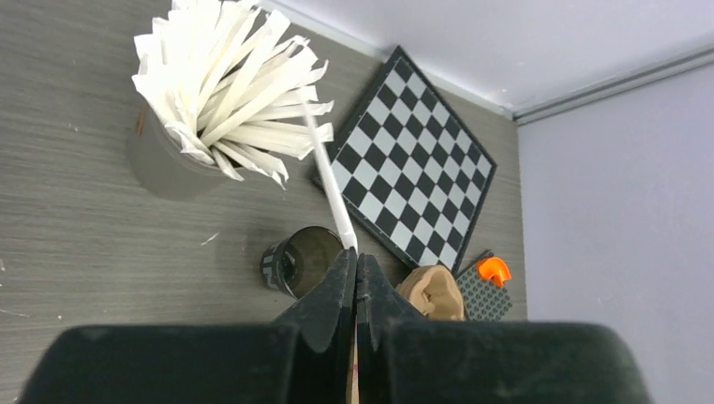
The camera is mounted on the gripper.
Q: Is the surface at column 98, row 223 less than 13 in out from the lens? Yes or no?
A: No.
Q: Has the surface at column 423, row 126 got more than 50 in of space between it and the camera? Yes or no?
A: No.
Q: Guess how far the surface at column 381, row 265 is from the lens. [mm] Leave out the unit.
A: 626
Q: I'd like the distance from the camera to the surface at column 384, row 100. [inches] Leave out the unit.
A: 26
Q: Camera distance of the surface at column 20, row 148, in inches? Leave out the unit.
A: 15
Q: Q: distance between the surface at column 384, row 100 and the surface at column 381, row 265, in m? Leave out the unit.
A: 0.27
